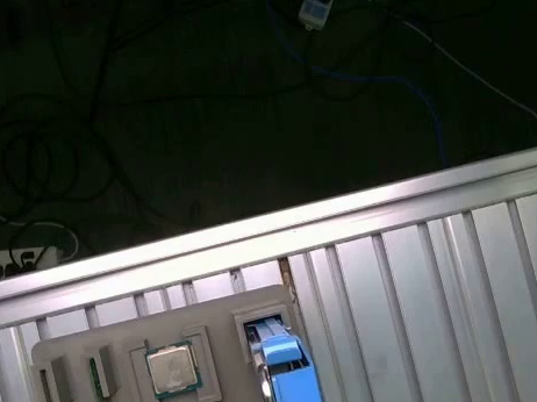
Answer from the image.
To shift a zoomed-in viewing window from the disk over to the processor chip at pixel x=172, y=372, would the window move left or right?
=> left
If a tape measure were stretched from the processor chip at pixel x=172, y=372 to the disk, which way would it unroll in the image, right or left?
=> right
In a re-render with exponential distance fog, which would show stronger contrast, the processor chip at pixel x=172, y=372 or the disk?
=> the disk
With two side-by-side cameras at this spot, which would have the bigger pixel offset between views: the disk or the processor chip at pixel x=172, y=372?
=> the disk
